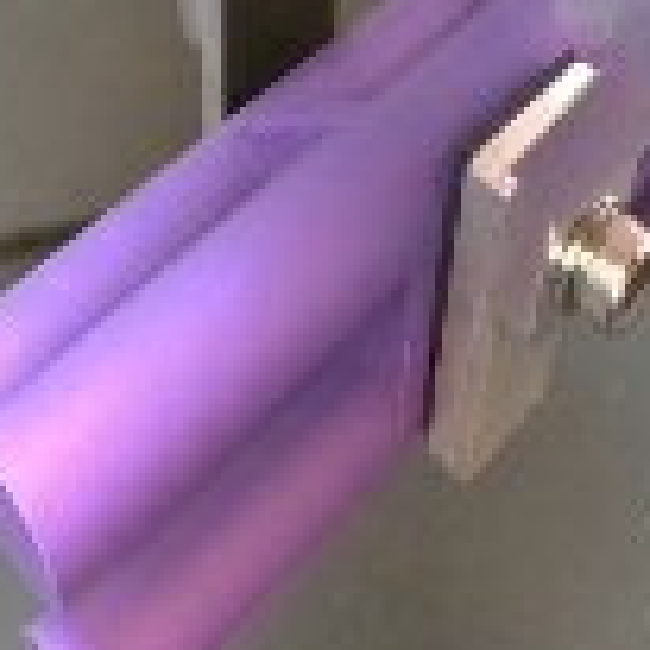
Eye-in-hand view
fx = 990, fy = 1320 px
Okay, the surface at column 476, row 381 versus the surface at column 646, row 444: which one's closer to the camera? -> the surface at column 476, row 381
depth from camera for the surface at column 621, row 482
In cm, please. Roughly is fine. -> 26 centimeters
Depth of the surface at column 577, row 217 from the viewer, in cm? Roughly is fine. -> 12 centimeters
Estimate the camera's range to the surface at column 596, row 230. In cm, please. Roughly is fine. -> 12 centimeters
